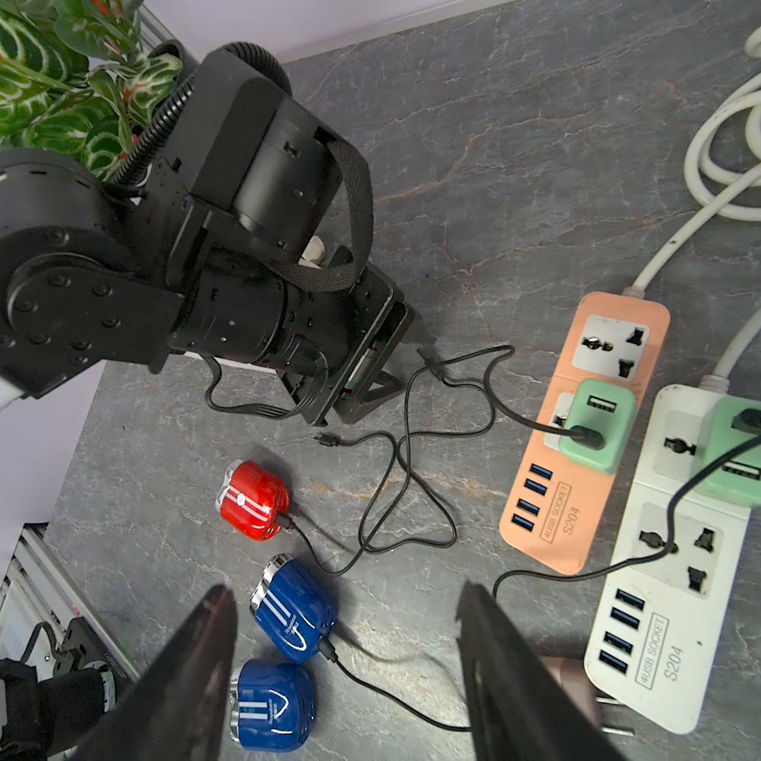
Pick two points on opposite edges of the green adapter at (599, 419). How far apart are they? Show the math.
Real size: about 4.5 cm
Edge pixels: (584, 465), (611, 384)
Size in the image = sqrt((611 - 584)^2 + (465 - 384)^2) = 85 px
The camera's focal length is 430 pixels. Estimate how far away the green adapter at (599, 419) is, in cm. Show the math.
Distance from the camera = focal length * real size / size in the image = 430 * 4.5 / 85 = 22.8 cm
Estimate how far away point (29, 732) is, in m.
0.373
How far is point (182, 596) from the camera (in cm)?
44.2
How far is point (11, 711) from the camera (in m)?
0.365
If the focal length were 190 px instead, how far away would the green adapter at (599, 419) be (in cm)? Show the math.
Distance from the camera = focal length * real size / size in the image = 190 * 4.5 / 85 = 10.1 cm
